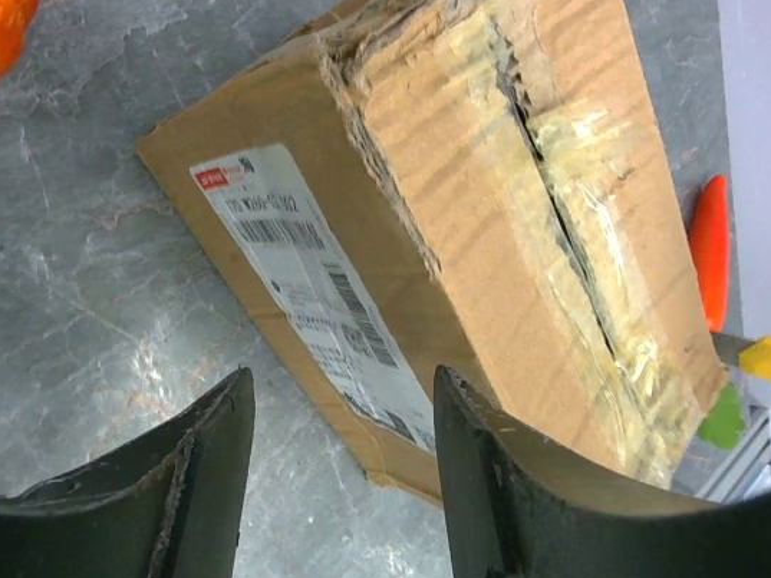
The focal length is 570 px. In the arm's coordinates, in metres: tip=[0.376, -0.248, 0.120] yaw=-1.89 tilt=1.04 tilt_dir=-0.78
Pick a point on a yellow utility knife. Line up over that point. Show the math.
Yellow utility knife: at (770, 359)
Spot straight below the gripper: (188, 362)
Offset right in the picture ~ 0.188 m
Offset up in the picture ~ 0.000 m
Picture right, in the arm's axes = (cos(yaw), sin(yaw)) = (cos(-1.89), sin(-1.89)) = (-0.314, -0.949)
Picture up, in the arm's axes = (-sin(yaw), cos(yaw)) = (0.949, -0.314)
Move = offset right * picture right + offset up * picture up = 0.188 * (-0.314, -0.949) + 0.000 * (0.949, -0.314) = (-0.059, -0.178) m
New position = tip + move = (0.376, -0.248) + (-0.059, -0.178) = (0.317, -0.426) m
Length of the move = sqrt((-0.059)**2 + (-0.178)**2) = 0.188 m
Lined up already (within 0.02 m)? 0.188 >= 0.02, so no
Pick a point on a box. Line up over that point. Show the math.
Box: at (430, 184)
Spot straight below the gripper: (188, 362)
Offset right in the picture ~ 0.007 m
Offset up in the picture ~ 0.049 m
Picture right, in the arm's axes = (cos(yaw), sin(yaw)) = (cos(-1.89), sin(-1.89)) = (-0.314, -0.949)
Picture up, in the arm's axes = (-sin(yaw), cos(yaw)) = (0.949, -0.314)
Move = offset right * picture right + offset up * picture up = 0.007 * (-0.314, -0.949) + 0.049 * (0.949, -0.314) = (0.044, -0.022) m
New position = tip + move = (0.376, -0.248) + (0.044, -0.022) = (0.420, -0.270) m
Length of the move = sqrt(0.044**2 + (-0.022)**2) = 0.049 m
Lined up already (within 0.02 m)? 0.049 >= 0.02, so no
